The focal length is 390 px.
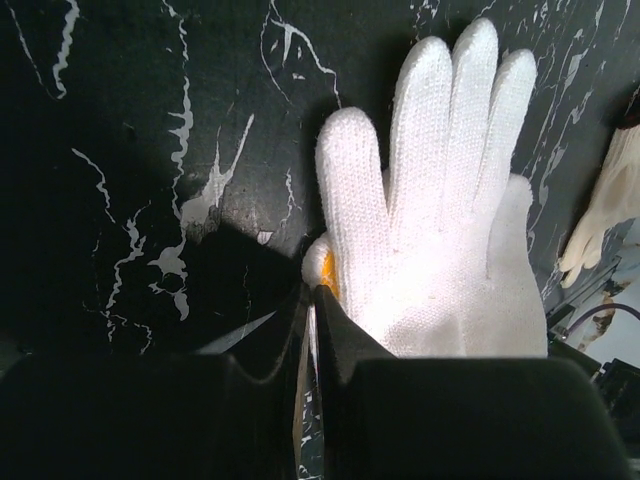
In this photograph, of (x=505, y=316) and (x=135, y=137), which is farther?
(x=505, y=316)

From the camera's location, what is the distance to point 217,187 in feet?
0.358

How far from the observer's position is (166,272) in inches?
4.35

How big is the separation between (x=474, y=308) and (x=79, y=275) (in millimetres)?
189

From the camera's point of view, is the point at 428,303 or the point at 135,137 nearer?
the point at 135,137

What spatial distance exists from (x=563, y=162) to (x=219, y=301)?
0.265 metres

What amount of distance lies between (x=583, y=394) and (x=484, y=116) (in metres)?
0.147

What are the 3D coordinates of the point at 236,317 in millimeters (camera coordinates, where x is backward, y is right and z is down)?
(-135, -26, 26)

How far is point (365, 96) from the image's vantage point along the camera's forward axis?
130mm

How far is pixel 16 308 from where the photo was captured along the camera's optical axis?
0.293ft

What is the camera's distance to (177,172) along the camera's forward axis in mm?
100

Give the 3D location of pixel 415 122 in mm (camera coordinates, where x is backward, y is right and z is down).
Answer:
(-134, 35, -41)

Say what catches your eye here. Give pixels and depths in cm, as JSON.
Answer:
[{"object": "cream glove", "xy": [608, 205], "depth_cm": 35.6}]

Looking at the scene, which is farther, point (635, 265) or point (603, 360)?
point (603, 360)

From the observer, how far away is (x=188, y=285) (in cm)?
11.7

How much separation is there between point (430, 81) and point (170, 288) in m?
0.106

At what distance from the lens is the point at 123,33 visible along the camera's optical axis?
0.262 ft

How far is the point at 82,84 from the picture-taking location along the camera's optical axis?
79mm
